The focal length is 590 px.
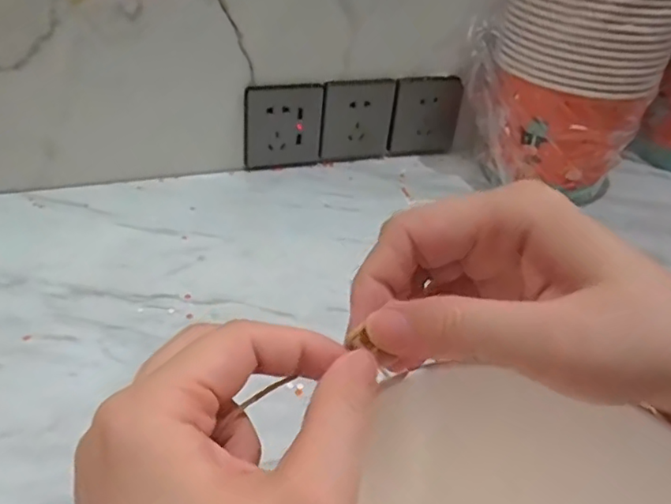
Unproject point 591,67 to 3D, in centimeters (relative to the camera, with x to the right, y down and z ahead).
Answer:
(24.2, -17.4, 55.6)

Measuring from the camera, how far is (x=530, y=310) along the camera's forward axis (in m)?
0.185

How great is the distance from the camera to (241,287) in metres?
0.483

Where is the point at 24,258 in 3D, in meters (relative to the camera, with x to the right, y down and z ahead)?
(-0.255, 0.006, 0.483)

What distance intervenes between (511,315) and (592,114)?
0.454 meters

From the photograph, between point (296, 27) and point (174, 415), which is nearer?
point (174, 415)

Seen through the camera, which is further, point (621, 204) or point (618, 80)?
point (621, 204)

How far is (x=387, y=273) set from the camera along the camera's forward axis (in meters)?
0.206

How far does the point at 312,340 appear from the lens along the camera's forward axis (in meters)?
0.203

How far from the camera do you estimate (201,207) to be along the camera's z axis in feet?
1.886

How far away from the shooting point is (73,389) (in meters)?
0.386

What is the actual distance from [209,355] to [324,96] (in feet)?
1.608

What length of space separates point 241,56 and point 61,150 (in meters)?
0.194

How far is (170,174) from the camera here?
0.612 m

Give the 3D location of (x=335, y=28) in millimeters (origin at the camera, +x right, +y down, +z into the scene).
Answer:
(0, -224, 591)

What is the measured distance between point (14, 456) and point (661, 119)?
2.484 ft

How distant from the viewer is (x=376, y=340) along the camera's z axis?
0.666 feet

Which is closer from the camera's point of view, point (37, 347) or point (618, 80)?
point (37, 347)

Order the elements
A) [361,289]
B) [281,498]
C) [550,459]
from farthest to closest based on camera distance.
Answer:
[550,459] → [361,289] → [281,498]

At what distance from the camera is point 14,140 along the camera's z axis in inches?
21.07

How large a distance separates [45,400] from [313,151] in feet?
1.253

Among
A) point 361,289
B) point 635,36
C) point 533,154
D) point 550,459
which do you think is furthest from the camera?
point 533,154

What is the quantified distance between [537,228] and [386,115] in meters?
0.497
